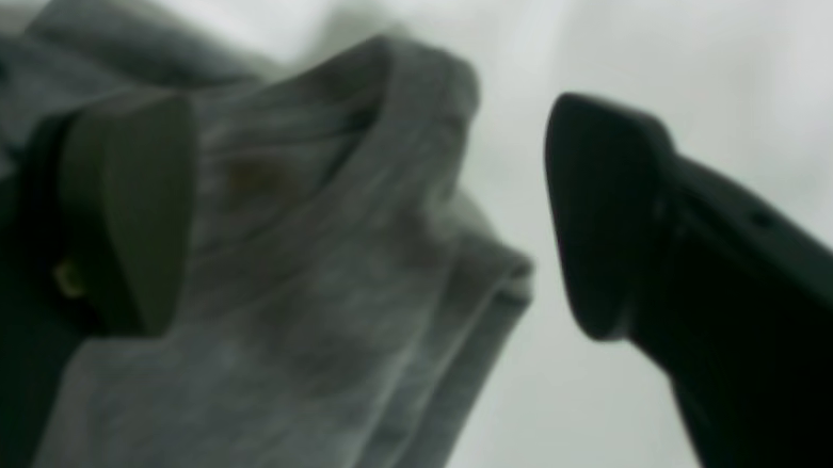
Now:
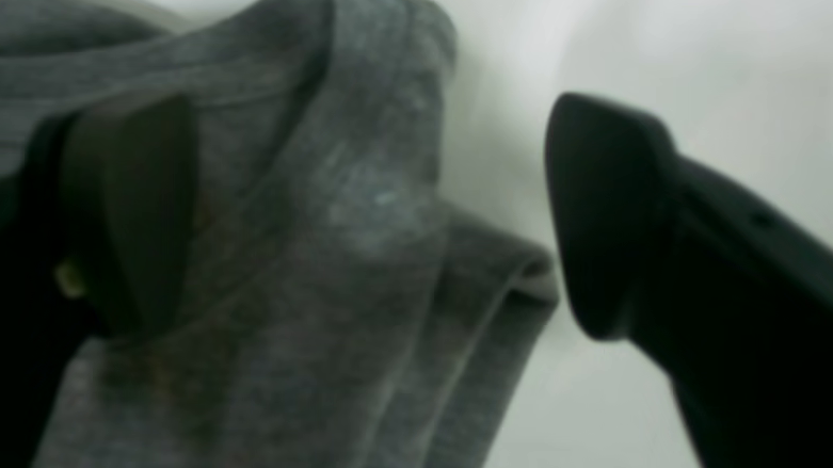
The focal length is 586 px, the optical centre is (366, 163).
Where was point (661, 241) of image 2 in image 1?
on the gripper
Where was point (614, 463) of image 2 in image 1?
[569, 425]
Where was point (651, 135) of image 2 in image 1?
on the gripper
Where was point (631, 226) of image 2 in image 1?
on the gripper
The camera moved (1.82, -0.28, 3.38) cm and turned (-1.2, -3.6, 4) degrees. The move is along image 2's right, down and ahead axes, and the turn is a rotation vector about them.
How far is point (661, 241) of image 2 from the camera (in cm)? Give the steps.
Match in image 1: it moves with the camera, so can't triangulate
Depth ≈ 7.5 cm
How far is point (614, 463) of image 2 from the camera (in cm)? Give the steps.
Match in image 1: (569, 425)
Lens distortion: small
With the camera's turn undone = (569, 425) rotated by (1.2, 3.6, -4) degrees = (627, 401)
Disparity in y = 401 - 463 = -62 px
Pixels from centre = 401 - 163 = 238 px
Depth = (focal length · move down - pixels from centre · move ahead) / disparity = (586 · (-0.28) - 238 · 3.38) / (-62) = (-164.08 - 804.44) / (-62) = -968.52 / (-62) = 15.6 cm
